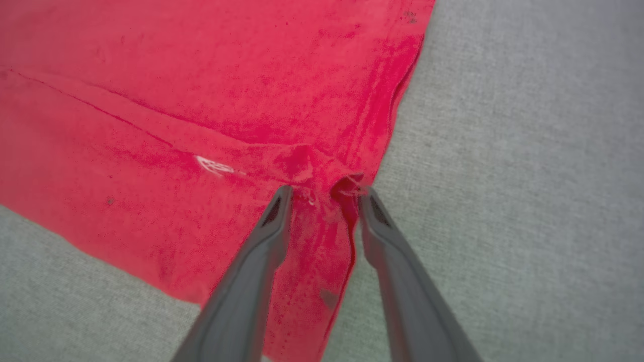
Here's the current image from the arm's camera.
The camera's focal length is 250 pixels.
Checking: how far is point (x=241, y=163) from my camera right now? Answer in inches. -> approx. 4.8 inches
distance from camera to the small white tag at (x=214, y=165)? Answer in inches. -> approx. 4.9 inches
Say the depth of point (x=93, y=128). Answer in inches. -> approx. 5.2 inches
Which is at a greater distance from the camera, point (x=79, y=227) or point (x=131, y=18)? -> point (x=131, y=18)
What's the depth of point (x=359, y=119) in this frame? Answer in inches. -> approx. 5.0 inches
